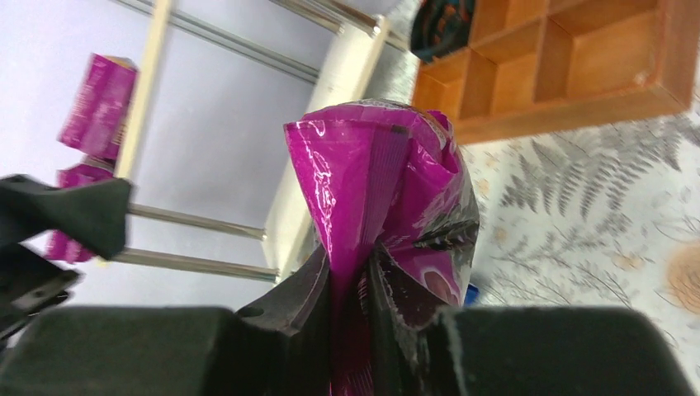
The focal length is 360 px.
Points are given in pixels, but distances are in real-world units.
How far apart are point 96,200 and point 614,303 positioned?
0.373 m

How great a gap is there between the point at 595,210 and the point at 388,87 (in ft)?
1.315

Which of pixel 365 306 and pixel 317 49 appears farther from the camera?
pixel 317 49

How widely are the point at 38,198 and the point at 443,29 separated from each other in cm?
41.5

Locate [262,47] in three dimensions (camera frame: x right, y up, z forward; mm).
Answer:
(-224, 379, 871)

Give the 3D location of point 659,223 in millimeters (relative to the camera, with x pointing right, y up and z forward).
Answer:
(208, -14, 240)

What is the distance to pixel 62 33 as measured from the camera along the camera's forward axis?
27.25 inches

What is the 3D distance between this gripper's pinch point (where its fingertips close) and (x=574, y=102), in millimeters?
220

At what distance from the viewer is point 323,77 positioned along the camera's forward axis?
69.7 centimetres

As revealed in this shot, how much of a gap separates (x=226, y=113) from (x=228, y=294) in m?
0.423

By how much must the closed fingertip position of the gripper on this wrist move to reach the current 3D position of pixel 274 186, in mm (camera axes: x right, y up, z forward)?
(-196, 56, 739)

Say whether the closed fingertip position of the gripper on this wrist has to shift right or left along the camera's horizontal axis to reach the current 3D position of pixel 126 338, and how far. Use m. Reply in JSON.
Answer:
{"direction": "left", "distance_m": 0.020}

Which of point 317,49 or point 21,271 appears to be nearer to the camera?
point 21,271

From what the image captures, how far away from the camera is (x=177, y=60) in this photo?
0.801 m

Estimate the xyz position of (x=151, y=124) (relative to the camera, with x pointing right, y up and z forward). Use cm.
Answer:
(-43.6, 16.8, 76.5)

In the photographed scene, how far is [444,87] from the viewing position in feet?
1.495

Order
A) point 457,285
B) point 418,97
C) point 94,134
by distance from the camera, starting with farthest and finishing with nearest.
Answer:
point 94,134, point 418,97, point 457,285

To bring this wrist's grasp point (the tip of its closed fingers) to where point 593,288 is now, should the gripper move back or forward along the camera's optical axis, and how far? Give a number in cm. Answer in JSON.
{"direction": "forward", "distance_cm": 11.6}

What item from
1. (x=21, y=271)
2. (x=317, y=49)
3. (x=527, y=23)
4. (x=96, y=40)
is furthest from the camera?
(x=317, y=49)

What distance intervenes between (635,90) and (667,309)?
0.142m

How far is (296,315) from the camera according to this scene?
7.0 cm

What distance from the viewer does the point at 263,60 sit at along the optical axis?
89.7 centimetres

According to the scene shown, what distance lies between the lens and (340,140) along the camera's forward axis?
4.14 inches

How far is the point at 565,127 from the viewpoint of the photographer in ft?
1.000

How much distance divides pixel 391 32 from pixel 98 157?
467mm

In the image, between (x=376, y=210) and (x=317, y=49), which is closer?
(x=376, y=210)

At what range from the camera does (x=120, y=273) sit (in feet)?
2.328
